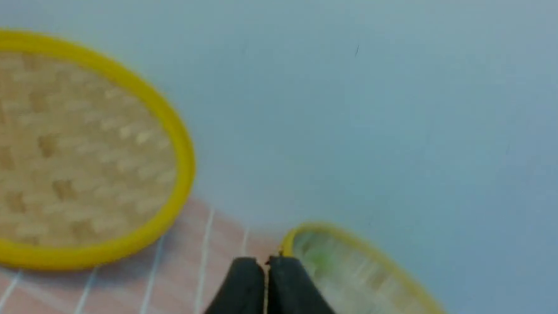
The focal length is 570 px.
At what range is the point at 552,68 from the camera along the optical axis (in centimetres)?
61.6

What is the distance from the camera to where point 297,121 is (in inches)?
24.51

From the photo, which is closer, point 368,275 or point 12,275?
point 12,275

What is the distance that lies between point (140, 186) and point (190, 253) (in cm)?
9.5

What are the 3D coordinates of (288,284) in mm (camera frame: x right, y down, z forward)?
(2, 22, 100)

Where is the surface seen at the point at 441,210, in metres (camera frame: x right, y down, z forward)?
(0.190, 0.063, 0.677)

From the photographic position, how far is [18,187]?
435 millimetres

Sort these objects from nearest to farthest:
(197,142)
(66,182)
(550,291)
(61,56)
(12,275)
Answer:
1. (12,275)
2. (66,182)
3. (61,56)
4. (197,142)
5. (550,291)

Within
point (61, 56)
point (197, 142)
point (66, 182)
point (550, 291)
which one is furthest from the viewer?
point (550, 291)

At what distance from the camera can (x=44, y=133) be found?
0.492 metres

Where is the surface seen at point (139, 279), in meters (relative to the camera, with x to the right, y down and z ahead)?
(-0.116, 0.102, 0.471)

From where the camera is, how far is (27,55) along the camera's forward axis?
0.531 metres

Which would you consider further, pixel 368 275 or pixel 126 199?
pixel 368 275

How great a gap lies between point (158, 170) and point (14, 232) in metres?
0.145

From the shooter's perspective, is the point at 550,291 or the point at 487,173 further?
the point at 550,291

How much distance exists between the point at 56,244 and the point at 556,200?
55.8 centimetres

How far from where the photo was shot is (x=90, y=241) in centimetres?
42.2

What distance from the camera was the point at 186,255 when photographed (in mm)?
542

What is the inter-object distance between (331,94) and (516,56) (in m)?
0.197

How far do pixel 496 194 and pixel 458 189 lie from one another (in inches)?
1.80

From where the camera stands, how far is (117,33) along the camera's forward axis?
1.881 feet

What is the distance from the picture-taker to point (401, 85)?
61.3cm

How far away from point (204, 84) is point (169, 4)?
89 mm
